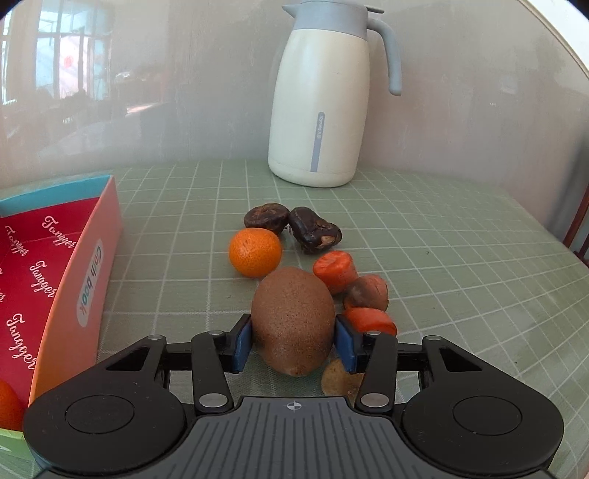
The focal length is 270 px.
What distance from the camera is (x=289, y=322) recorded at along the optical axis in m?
0.118

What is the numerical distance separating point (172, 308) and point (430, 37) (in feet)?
1.841

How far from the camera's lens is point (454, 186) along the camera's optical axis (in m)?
0.450

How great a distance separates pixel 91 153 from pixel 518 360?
2.090 feet

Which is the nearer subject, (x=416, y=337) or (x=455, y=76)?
(x=416, y=337)

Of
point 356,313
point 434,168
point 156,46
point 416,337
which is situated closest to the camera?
point 356,313

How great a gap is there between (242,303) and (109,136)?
0.403 m

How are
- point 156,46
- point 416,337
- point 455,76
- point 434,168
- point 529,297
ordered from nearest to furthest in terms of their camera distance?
point 416,337
point 529,297
point 156,46
point 455,76
point 434,168

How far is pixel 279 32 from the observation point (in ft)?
1.051

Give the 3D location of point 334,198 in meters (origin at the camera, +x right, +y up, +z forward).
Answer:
(0.049, 0.069, 0.334)

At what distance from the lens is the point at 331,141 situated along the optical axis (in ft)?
1.031

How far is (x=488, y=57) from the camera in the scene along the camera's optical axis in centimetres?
35.2

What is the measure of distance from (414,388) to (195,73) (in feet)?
1.536

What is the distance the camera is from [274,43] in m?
0.331

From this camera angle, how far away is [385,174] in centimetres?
43.1

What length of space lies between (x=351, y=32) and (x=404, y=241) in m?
0.257

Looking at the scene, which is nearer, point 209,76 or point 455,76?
point 209,76

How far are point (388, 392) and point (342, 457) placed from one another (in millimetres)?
26

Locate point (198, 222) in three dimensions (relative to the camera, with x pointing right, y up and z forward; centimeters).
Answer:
(-9.6, 3.1, 26.2)

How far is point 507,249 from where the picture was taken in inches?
11.46

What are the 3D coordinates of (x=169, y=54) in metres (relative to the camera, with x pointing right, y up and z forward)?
(-0.193, 0.307, 0.309)

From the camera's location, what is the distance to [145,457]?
3.7 centimetres

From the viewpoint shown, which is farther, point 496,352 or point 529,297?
point 529,297
